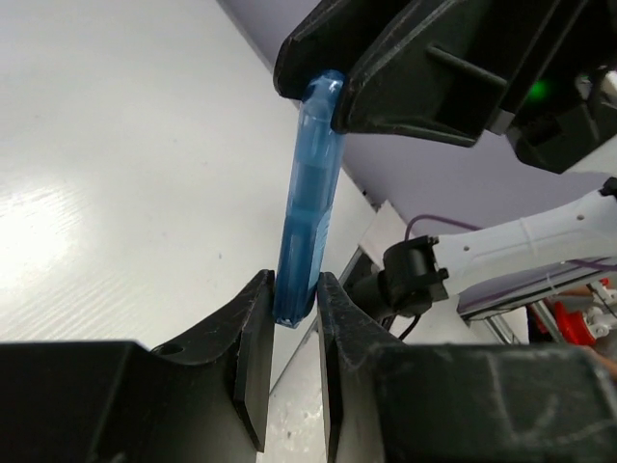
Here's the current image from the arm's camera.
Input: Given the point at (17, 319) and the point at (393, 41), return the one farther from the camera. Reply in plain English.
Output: Comparing the point at (17, 319) with the point at (393, 41), the object at greater depth is the point at (17, 319).
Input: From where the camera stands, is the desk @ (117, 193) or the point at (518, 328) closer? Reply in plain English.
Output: Of the two, the desk @ (117, 193) and the point at (518, 328), the one nearest the camera is the desk @ (117, 193).
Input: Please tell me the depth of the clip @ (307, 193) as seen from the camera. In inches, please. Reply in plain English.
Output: Judging by eye, the clip @ (307, 193) is 4.4 in from the camera.
